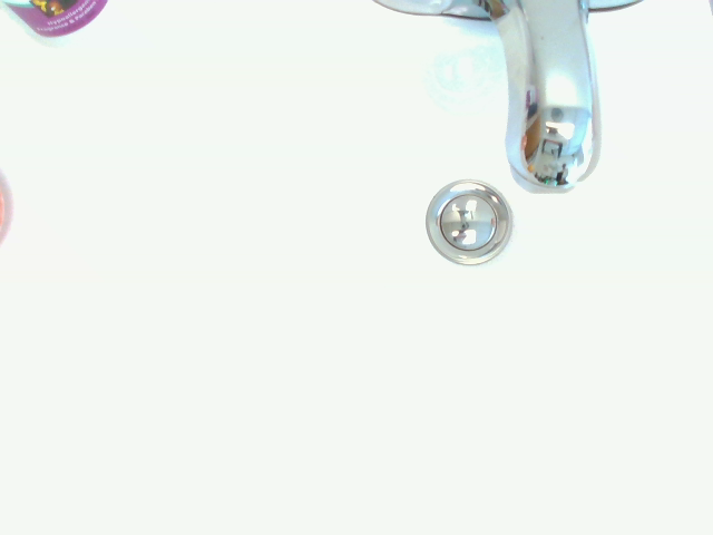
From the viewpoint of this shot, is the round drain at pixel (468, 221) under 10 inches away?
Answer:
No.
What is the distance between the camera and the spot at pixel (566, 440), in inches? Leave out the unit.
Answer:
18.4
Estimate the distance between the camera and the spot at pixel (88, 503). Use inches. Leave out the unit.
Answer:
19.1
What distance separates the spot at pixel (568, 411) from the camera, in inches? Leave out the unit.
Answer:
18.5
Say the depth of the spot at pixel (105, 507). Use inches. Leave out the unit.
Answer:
19.0
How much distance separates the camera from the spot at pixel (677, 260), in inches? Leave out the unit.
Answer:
18.6
